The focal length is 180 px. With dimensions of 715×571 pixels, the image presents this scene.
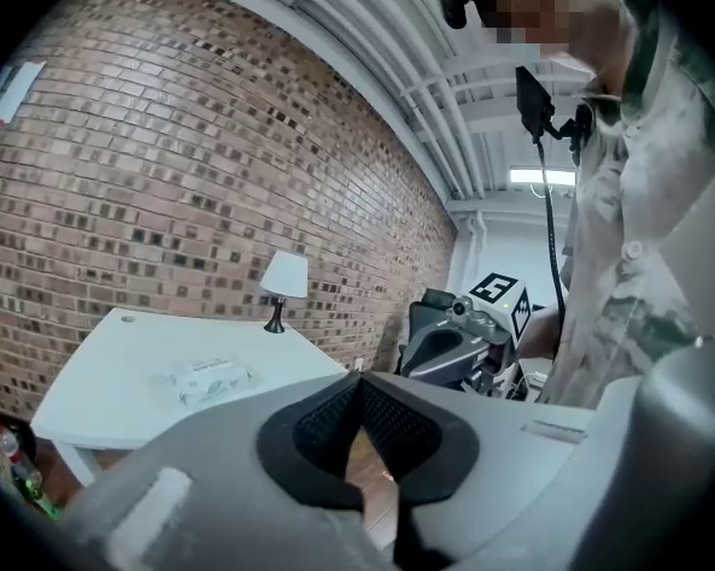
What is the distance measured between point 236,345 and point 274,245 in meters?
0.478

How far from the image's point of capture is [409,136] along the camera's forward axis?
4.514ft

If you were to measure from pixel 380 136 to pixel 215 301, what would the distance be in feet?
4.939

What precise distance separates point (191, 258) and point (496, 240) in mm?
3290

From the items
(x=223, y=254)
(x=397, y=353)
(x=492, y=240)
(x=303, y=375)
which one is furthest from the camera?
(x=492, y=240)

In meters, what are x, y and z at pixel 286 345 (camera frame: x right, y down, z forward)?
(-0.281, 0.237, 0.674)

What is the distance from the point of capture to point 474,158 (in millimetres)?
1390

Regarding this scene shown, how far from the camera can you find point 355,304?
1305 mm

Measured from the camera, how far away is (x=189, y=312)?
1.906 ft

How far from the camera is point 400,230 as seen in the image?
5.121ft

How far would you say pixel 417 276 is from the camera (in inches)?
78.32

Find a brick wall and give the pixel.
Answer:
(151, 196)

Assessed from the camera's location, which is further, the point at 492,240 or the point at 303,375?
the point at 492,240

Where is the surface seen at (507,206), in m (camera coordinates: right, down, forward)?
(1.919, -1.012, 1.848)

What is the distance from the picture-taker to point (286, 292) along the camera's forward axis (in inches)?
27.95

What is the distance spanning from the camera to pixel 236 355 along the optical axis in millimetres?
481

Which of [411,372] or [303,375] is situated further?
[303,375]

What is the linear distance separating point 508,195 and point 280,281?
3.101m
